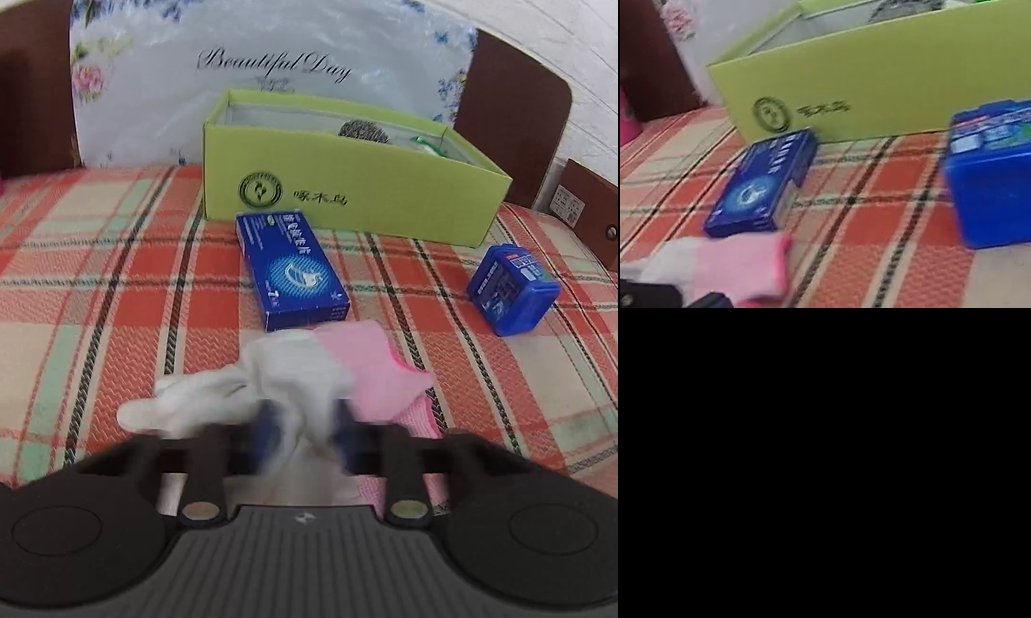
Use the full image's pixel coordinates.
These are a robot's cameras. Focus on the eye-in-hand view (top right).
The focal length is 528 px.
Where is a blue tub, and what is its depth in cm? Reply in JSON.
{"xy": [1005, 172], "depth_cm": 24.1}
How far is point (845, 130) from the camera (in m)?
0.411
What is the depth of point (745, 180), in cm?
37.9
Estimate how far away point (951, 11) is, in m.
0.319
